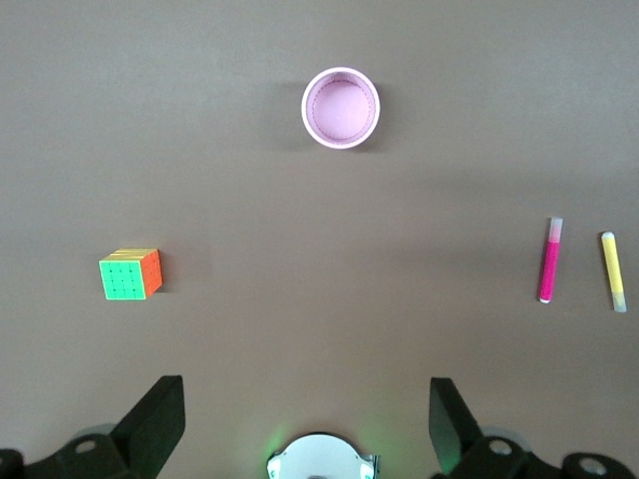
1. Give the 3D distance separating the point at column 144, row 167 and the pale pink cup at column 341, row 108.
Roughly 29.4 cm in a straight line.
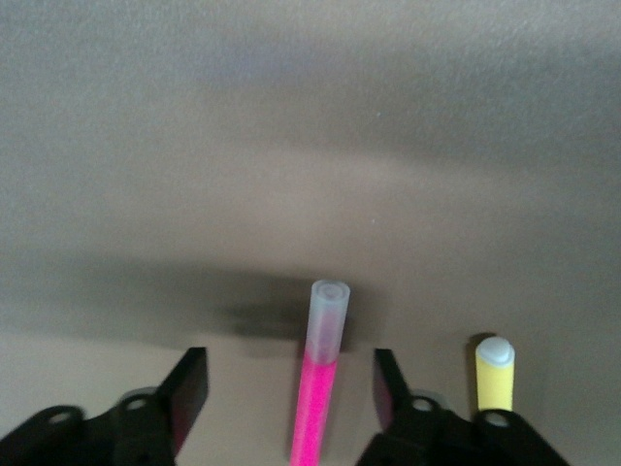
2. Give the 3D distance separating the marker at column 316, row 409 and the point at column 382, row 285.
Roughly 7.1 cm in a straight line.
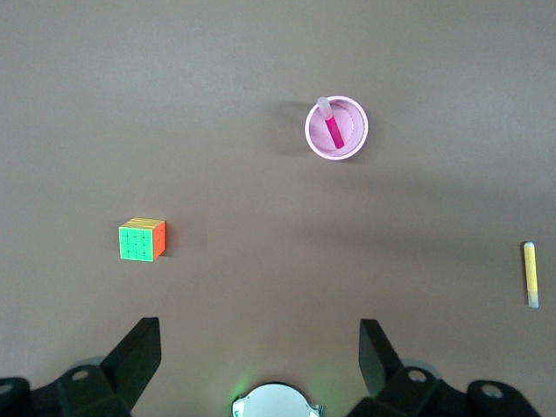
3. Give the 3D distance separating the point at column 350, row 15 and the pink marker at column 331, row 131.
Roughly 19.0 cm in a straight line.
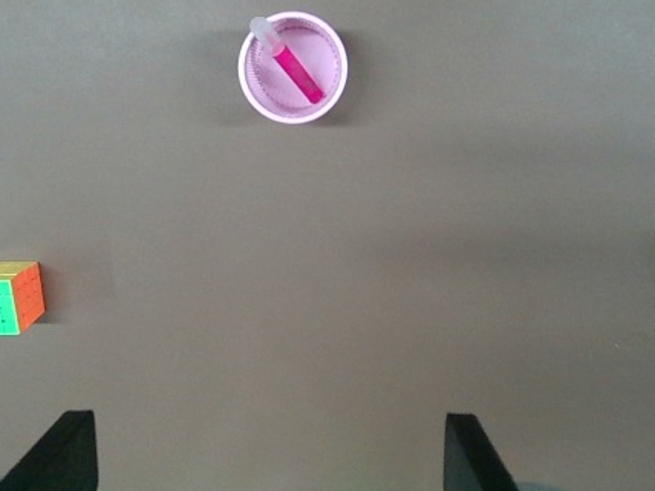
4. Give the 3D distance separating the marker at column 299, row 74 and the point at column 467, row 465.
Roughly 44.3 cm in a straight line.
